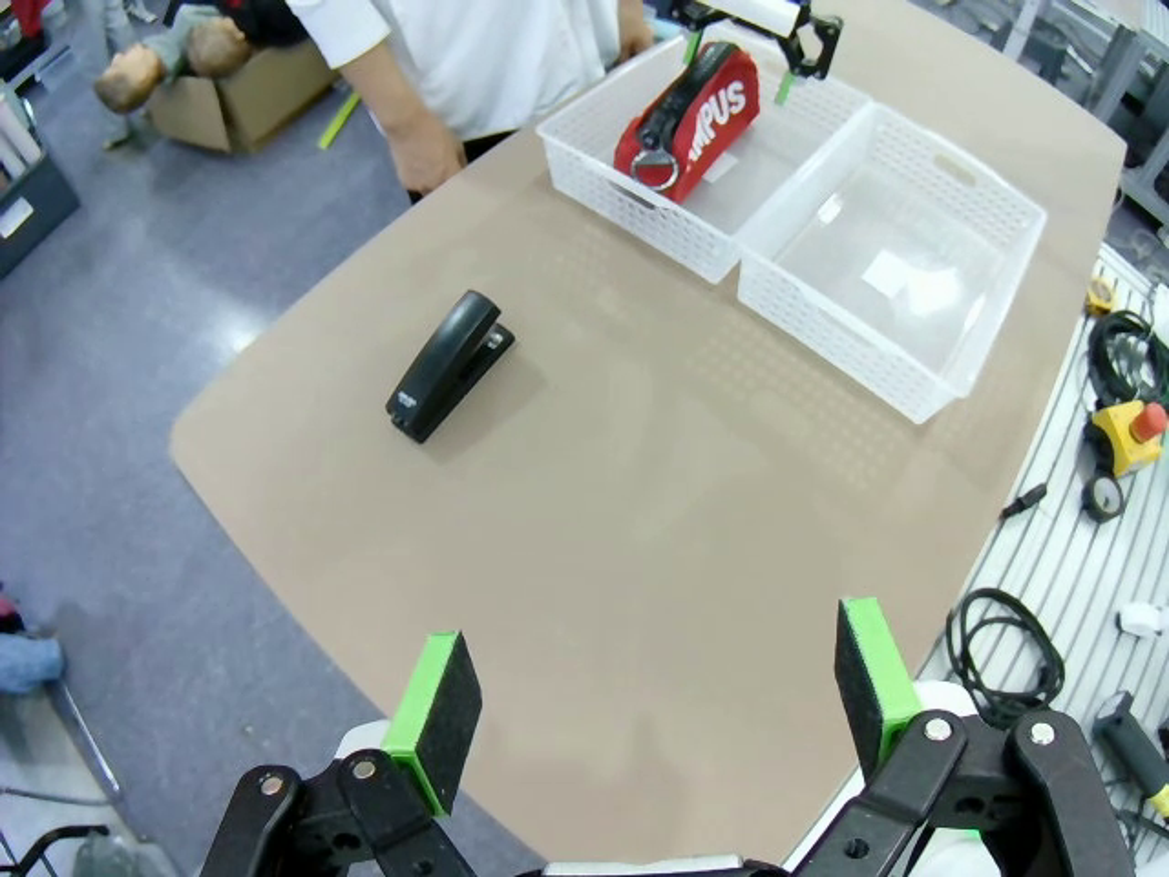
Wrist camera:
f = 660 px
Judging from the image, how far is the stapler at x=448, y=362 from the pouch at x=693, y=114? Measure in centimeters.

~31.5 cm

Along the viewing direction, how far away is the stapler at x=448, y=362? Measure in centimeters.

~48.1 cm

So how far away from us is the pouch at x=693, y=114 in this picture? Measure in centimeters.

~54.1 cm

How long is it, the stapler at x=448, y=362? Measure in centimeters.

~11.9 cm

